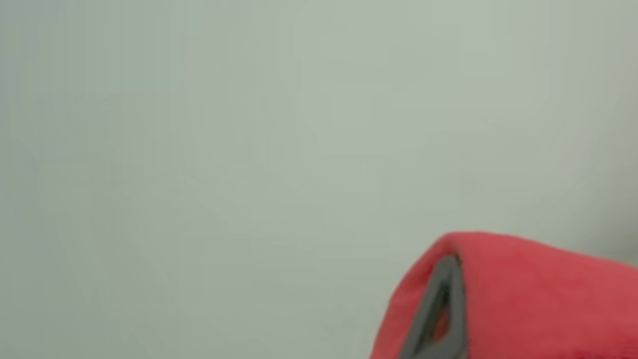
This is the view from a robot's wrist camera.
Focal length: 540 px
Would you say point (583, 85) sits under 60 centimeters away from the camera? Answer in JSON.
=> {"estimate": false}
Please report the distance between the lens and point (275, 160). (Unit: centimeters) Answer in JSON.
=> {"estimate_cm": 63.5}
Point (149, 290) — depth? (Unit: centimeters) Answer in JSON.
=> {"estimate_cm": 62.2}
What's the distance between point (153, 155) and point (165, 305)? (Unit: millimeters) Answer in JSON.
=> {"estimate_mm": 166}
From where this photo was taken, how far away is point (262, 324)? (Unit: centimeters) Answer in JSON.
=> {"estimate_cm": 67.7}
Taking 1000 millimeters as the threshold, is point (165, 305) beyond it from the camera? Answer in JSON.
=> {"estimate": false}
